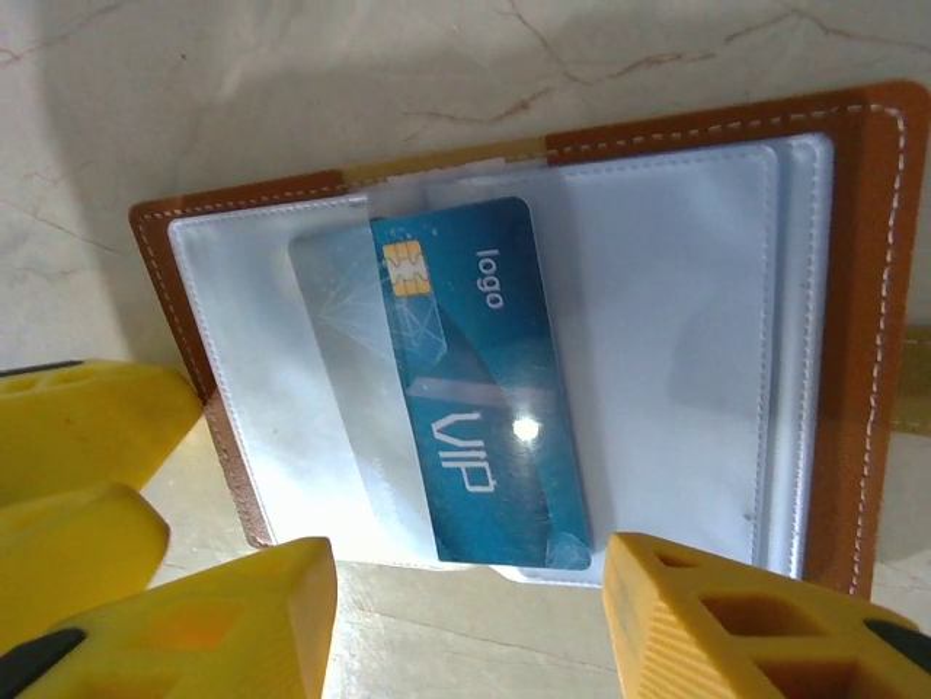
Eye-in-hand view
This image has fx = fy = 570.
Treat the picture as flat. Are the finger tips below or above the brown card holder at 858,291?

below

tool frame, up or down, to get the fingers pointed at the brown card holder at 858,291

up

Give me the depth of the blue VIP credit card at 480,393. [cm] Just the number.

12.2

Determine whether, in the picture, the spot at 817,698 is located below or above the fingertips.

below

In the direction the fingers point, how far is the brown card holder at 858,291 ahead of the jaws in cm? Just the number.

2.6

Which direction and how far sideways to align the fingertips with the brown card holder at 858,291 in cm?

right 6.8

